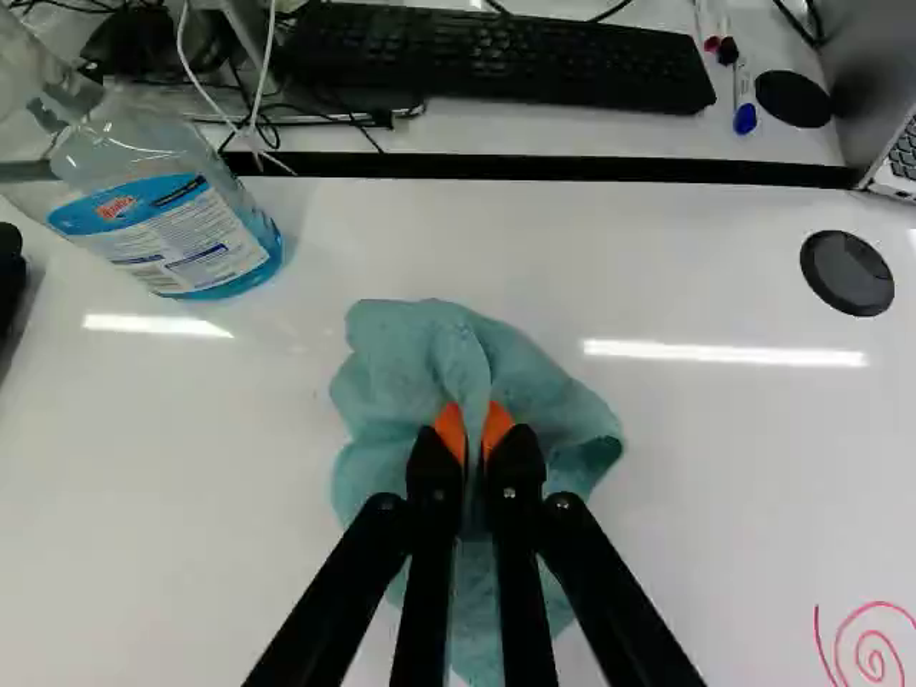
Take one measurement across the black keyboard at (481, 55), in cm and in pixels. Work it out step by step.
Physical size ≈ 42.7 cm
Edges: (287, 41), (706, 73)
Apparent size = √((706 - 287)² + (73 - 41)²) = 420 px
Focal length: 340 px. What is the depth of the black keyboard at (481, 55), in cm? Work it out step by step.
Depth = focal length × physical size / apparent size = 340 × 42.7 / 420 = 34.6 cm
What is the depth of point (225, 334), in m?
0.283
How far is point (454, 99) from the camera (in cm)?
36.1
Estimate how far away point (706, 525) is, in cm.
23.7
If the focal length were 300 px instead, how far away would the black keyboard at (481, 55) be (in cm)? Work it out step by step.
Depth = focal length × physical size / apparent size = 300 × 42.7 / 420 = 30.5 cm
